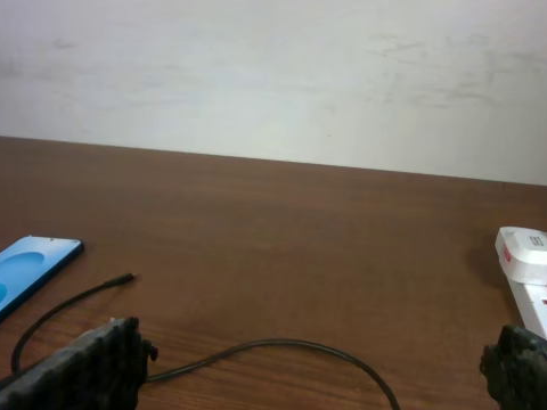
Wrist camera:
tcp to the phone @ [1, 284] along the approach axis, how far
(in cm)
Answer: 21 cm
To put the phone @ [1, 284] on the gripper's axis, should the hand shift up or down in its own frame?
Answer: down
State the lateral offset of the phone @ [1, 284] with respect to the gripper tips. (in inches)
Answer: 12 in to the left
